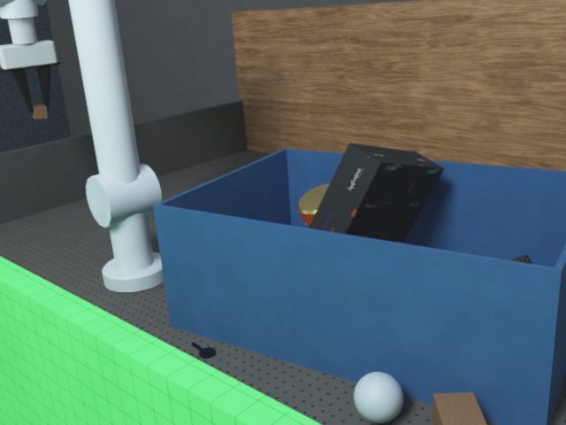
* **camera range to the surface at (548, 366):** 27 in.
* **camera range to the ball @ (378, 397):** 29 in.
* **camera range to the key @ (204, 351):** 37 in.
* **camera range to the box @ (377, 193):** 35 in.
